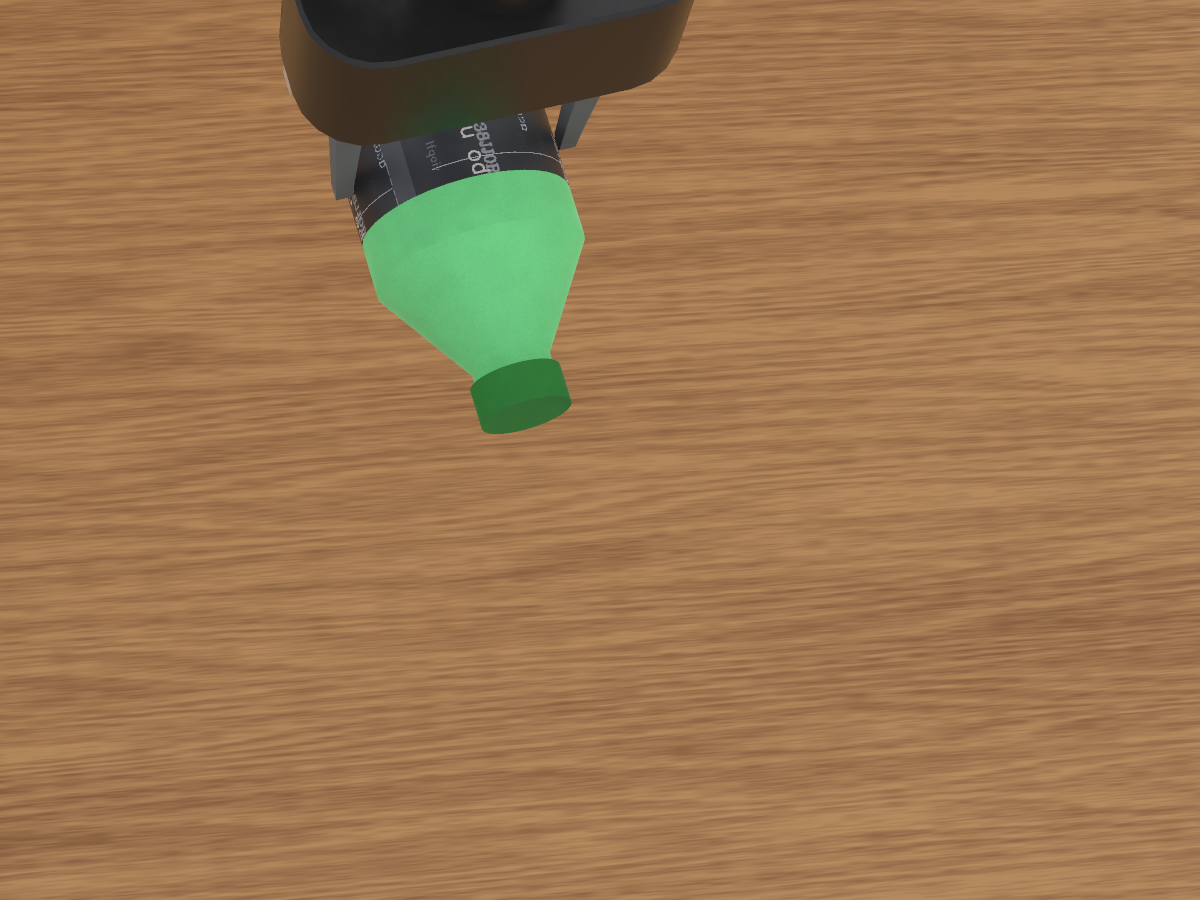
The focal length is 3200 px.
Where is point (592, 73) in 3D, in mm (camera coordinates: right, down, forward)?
(-2, -109, 926)

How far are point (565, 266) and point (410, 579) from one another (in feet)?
2.73

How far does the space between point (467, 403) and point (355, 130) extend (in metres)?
0.96

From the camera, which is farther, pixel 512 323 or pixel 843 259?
pixel 843 259

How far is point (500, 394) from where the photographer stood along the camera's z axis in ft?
3.30

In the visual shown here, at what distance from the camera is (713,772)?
182.2 cm

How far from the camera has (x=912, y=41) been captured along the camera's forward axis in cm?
198.7

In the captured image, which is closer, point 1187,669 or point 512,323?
point 512,323

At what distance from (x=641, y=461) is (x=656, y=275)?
0.388 feet

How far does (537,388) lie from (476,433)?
2.836 ft

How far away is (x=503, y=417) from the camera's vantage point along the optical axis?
3.321 ft

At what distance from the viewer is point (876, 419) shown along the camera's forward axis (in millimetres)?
1904

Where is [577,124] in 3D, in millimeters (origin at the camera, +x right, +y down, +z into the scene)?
(-7, -104, 1024)

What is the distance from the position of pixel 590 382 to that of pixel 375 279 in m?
0.87

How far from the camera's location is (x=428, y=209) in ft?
3.29

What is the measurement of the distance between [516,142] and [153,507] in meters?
0.86

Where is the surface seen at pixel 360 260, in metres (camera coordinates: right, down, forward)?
(-0.142, -0.112, 1.892)

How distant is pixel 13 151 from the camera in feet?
6.18

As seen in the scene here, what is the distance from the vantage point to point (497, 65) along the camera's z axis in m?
0.90

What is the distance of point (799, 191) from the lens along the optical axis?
1.94 metres
